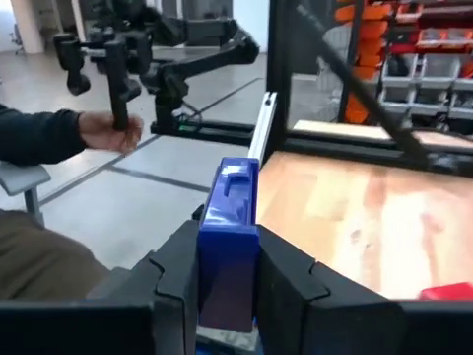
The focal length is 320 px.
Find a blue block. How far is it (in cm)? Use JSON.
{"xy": [229, 248], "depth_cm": 8.3}
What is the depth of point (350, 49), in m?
2.134
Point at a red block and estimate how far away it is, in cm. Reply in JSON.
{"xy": [460, 291], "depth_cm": 25.6}
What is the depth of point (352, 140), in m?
0.555
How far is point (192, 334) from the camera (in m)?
0.074
